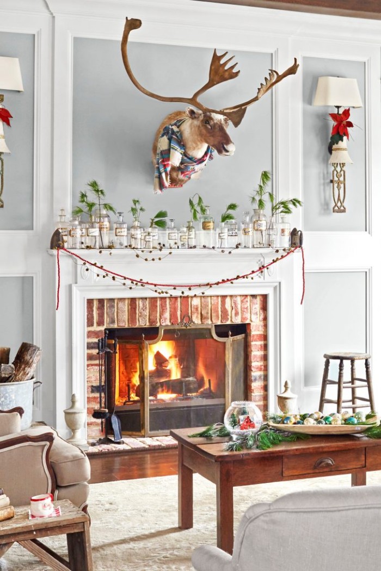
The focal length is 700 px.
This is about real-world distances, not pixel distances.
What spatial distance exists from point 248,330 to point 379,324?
1.16m

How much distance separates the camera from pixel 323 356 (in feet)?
18.3

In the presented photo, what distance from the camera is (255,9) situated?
5250 mm

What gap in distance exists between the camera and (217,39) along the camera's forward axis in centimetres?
529

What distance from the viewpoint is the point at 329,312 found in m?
5.65

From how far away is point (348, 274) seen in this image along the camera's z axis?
570 centimetres

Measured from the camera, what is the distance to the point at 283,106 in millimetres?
5449

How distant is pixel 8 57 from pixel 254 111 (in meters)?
1.86

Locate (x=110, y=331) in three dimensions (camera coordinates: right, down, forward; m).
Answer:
(-0.60, 0.34, 5.25)

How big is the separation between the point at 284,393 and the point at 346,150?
199cm

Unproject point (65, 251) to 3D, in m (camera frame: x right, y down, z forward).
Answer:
(-0.87, -0.24, 4.85)

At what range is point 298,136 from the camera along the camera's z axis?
18.0 ft

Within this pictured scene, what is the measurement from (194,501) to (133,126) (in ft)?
8.88

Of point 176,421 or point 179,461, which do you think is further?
point 176,421

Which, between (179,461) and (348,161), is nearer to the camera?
(179,461)

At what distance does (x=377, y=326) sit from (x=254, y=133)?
6.20 ft

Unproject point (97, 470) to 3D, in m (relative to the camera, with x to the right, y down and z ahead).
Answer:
(-0.61, 1.21, 4.58)

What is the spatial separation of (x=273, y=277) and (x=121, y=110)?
67.3 inches

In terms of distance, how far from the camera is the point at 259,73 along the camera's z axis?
213 inches

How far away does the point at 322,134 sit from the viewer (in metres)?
5.58
